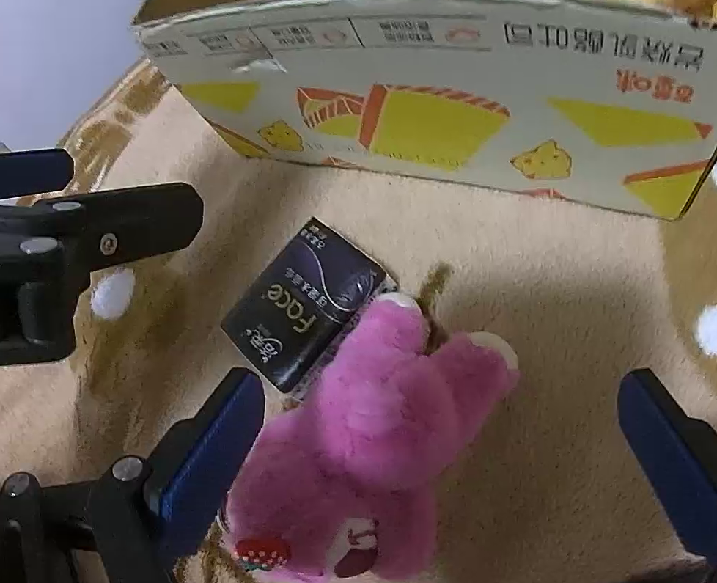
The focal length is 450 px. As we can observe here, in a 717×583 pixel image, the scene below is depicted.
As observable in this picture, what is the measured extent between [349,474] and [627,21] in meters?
0.149

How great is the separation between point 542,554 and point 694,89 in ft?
0.534

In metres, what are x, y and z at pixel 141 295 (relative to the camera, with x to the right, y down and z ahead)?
(-0.127, 0.005, 0.242)

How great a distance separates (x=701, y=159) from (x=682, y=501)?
117mm

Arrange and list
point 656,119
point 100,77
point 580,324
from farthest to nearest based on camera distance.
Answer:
point 100,77 → point 580,324 → point 656,119

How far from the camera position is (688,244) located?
154mm

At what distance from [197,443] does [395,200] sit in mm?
154

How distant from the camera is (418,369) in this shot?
0.446 feet

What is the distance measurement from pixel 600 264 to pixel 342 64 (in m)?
0.128

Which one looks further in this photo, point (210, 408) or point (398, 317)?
point (398, 317)

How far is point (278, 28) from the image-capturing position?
13.3 centimetres

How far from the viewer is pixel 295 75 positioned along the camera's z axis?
0.523 ft

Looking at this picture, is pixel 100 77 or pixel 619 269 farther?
pixel 100 77

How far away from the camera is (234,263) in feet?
0.752

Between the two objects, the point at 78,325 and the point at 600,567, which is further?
the point at 78,325

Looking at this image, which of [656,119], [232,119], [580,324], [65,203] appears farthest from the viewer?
[232,119]

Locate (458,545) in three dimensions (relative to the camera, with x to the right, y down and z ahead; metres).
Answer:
(0.033, 0.095, 0.147)

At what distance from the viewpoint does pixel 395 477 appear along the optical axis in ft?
0.432

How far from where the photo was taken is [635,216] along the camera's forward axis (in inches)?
6.56

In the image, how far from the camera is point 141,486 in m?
0.074

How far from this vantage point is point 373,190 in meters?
0.218

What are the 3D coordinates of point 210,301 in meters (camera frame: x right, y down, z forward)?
(-0.077, 0.006, 0.225)

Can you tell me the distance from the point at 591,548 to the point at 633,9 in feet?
0.566
